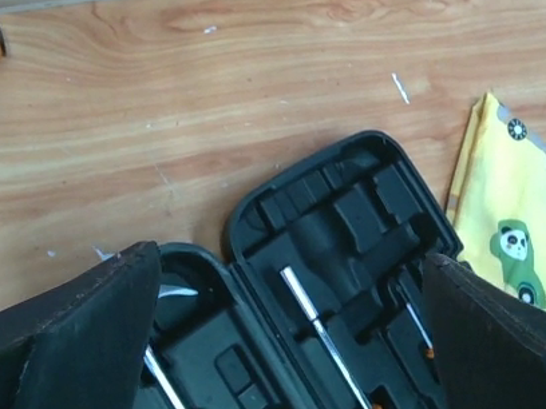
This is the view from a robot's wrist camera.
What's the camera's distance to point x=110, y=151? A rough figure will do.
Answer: 11 inches
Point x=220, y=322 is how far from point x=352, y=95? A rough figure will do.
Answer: 8 inches
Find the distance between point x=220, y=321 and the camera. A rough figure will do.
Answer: 11 inches
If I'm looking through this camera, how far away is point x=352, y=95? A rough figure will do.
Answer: 15 inches
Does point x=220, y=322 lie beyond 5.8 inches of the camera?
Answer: yes
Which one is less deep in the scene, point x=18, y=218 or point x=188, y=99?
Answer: point x=18, y=218
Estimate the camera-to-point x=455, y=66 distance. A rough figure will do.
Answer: 17 inches
